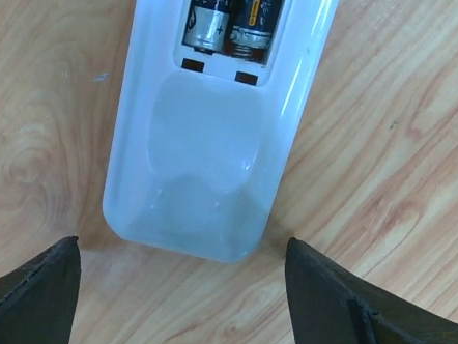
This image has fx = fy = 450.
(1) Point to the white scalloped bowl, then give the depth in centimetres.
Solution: I can't find the white scalloped bowl in this picture.
